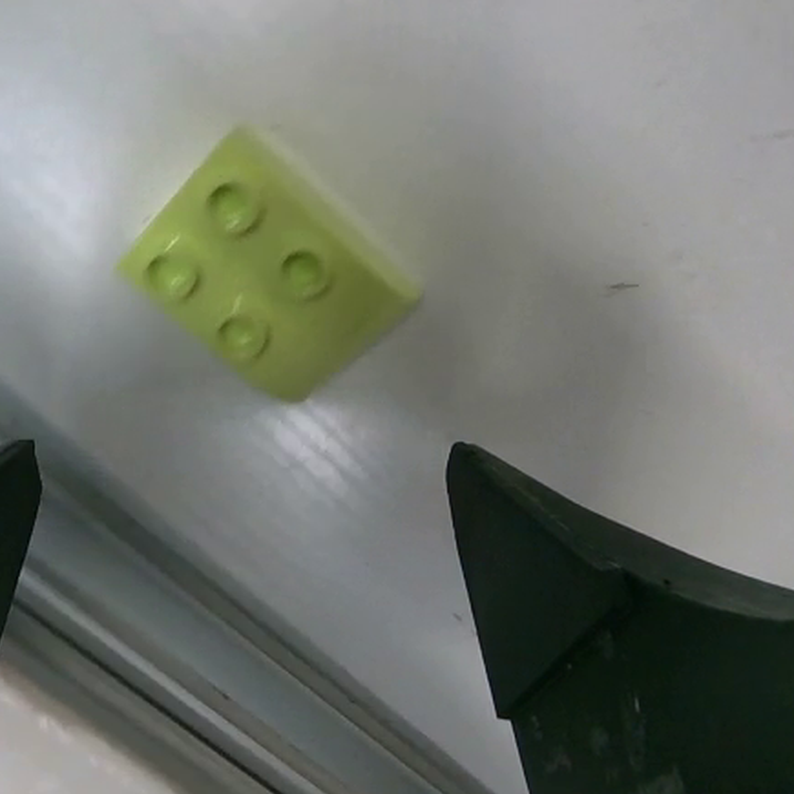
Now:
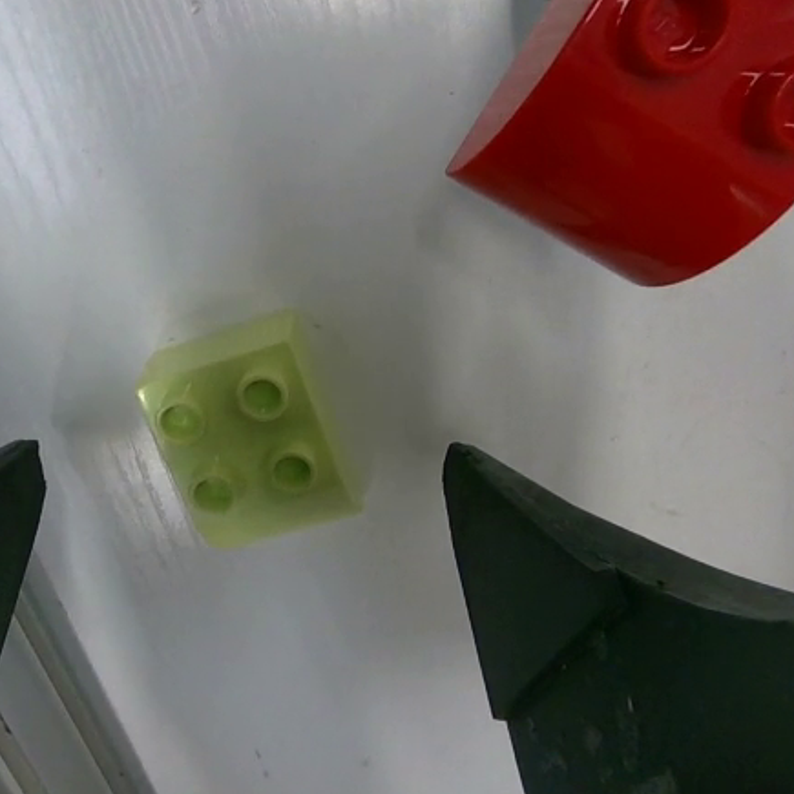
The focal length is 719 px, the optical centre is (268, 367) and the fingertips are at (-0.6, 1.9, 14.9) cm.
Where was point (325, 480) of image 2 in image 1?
[345, 269]
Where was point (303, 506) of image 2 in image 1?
[345, 318]
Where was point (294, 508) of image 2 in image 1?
[336, 322]
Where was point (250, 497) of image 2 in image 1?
[283, 323]
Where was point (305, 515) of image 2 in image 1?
[359, 333]
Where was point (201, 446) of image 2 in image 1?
[203, 291]
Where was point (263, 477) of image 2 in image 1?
[282, 295]
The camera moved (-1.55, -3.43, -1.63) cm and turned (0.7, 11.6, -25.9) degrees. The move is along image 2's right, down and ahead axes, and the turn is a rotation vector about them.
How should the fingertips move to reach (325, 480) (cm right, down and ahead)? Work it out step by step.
Match in image 1: (345, 269)
Lens distortion: small
With the camera's turn undone = (345, 269) rotated by (-0.7, -11.6, 25.9) degrees = (237, 289)
Disparity in y = 289 − 480 = -191 px
Pixels from centre = 289 − 367 = -78 px
Depth = (focal length × move down − pixels from centre × move ahead) / disparity = (719 × (-3.43) − (-78) × (-1.63)) / (-191) = (-2466.17 − 127.14) / (-191) = -2593.31 / (-191) = 13.6 cm
Right of the camera = (x − centre x) × depth / focal length = (325 − 268) × 13.6 / 719 = 1.1 cm
Down from the camera = (y − centre y) × depth / focal length = (480 − 367) × 13.6 / 719 = 2.1 cm
Offset = (right, down, depth) − fingertips = (1.1, 2.1, 13.6) − (-0.6, 1.9, 14.9) = (1.7, 0.2, -1.3) cm
Is that point where the fingertips would close? yes
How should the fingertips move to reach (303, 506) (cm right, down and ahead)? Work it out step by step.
Match in image 1: (345, 318)
Lens distortion: small
With the camera's turn undone = (345, 318) rotated by (-0.7, -11.6, 25.9) degrees = (216, 333)
Disparity in y = 333 − 506 = -173 px
Pixels from centre = 333 − 367 = -34 px
Depth = (focal length × move down − pixels from centre × move ahead) / disparity = (719 × (-3.43) − (-34) × (-1.63)) / (-173) = (-2466.17 − 55.42) / (-173) = -2521.59 / (-173) = 14.6 cm
Right of the camera = (x − centre x) × depth / focal length = (303 − 268) × 14.6 / 719 = 0.7 cm
Down from the camera = (y − centre y) × depth / focal length = (506 − 367) × 14.6 / 719 = 2.8 cm
Offset = (right, down, depth) − fingertips = (0.7, 2.8, 14.6) − (-0.6, 1.9, 14.9) = (1.3, 0.9, -0.3) cm
Is that point where the fingertips would close? yes
